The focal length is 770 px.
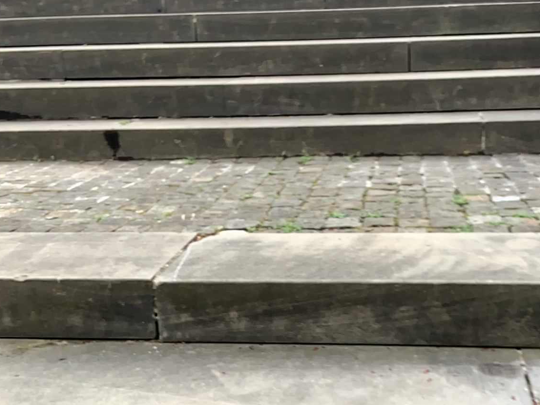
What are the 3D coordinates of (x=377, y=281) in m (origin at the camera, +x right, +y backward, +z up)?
(0.22, -1.59, -0.17)

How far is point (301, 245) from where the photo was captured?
73.8 inches

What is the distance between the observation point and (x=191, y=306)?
1669 millimetres

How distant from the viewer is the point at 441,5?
3929 mm

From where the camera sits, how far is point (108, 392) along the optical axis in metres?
1.51

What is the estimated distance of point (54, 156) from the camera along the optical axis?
318 centimetres

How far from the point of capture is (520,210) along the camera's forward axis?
208 centimetres

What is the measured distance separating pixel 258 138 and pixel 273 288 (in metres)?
1.66

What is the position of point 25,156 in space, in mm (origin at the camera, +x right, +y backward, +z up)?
(-978, -3204, 185)

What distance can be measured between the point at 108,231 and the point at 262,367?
730 mm

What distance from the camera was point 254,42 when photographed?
392cm

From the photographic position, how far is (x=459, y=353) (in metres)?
1.55

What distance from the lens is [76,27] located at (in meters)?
4.22

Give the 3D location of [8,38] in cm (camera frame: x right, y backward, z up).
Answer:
(-139, -427, 88)

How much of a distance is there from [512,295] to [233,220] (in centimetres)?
90

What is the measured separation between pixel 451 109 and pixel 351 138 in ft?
1.43
